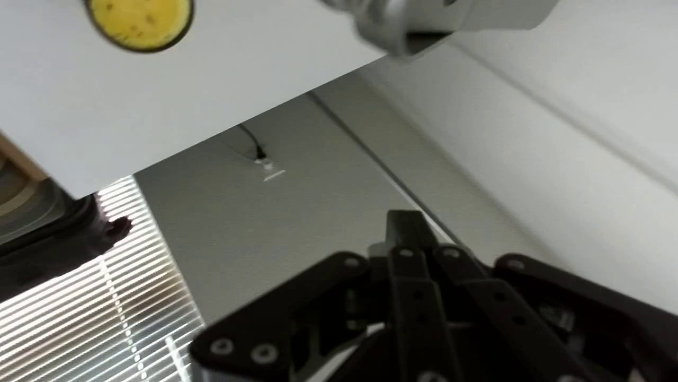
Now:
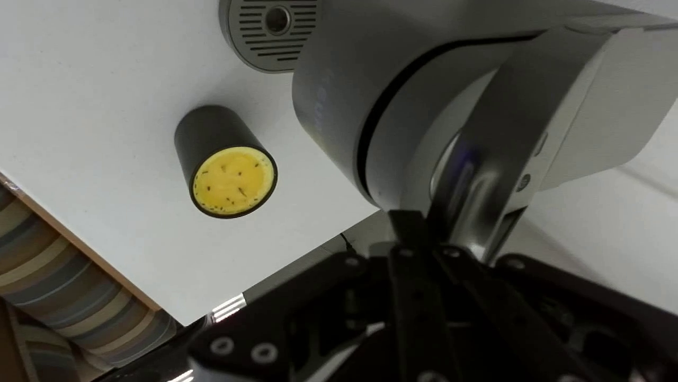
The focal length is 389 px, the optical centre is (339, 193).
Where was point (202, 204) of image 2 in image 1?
[102, 26]
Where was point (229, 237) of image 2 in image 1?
[131, 98]
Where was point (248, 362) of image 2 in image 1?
on the gripper
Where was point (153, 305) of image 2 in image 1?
[38, 173]
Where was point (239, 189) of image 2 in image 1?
[148, 17]
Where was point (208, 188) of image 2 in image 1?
[109, 6]
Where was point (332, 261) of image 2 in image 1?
on the gripper
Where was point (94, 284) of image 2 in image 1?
out of view
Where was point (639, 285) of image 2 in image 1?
[512, 191]
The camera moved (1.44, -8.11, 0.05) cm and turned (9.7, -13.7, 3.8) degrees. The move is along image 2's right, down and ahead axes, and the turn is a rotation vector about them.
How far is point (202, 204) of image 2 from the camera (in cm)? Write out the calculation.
Match in image 1: (102, 26)
Lens distortion: small
With the camera's turn undone = (102, 26) rotated by (-9.7, 13.7, -3.8) degrees = (217, 123)
Disparity in y = 123 - 204 = -81 px
Pixels from centre = 123 - 193 = -70 px
Depth = (focal length * move down - pixels from centre * move ahead) / disparity = (389 * (-8.11) - (-70) * 0.05) / (-81) = (-3154.79 - (-3.5)) / (-81) = -3151.29 / (-81) = 38.9 cm
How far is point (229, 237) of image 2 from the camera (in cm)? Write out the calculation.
Match in image 1: (131, 98)
Lens distortion: small
With the camera's turn undone = (131, 98) rotated by (-9.7, 13.7, -3.8) degrees = (239, 181)
Disparity in y = 181 - 237 = -56 px
Pixels from centre = 181 - 193 = -12 px
Depth = (focal length * move down - pixels from centre * move ahead) / disparity = (389 * (-8.11) - (-12) * 0.05) / (-56) = (-3154.79 - (-0.6)) / (-56) = -3154.19 / (-56) = 56.3 cm
